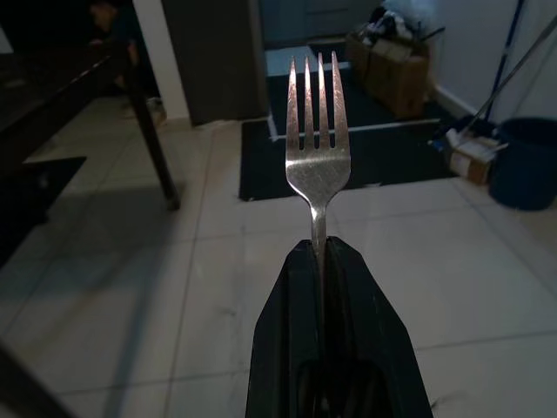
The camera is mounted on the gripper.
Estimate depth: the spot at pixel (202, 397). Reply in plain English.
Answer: In this image, the depth of the spot at pixel (202, 397) is roughly 83.9 cm.
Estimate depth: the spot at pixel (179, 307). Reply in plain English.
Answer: In this image, the depth of the spot at pixel (179, 307) is roughly 104.9 cm.
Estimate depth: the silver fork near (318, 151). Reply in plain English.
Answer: In this image, the depth of the silver fork near (318, 151) is roughly 12.2 cm.
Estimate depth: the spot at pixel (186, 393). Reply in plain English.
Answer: In this image, the depth of the spot at pixel (186, 393) is roughly 85.0 cm.
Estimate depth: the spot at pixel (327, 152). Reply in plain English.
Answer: In this image, the depth of the spot at pixel (327, 152) is roughly 12.0 cm.
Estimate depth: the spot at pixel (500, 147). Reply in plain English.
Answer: In this image, the depth of the spot at pixel (500, 147) is roughly 122.8 cm.
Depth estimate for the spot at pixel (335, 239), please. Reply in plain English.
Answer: The picture puts the spot at pixel (335, 239) at a depth of 10.0 cm.
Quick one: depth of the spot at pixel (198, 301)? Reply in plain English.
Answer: The distance from the camera to the spot at pixel (198, 301) is 105.9 cm.
